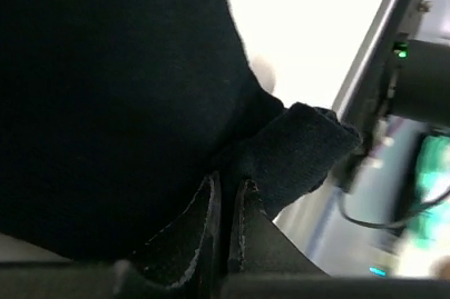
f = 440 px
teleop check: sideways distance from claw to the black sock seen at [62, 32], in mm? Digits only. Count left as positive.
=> +33
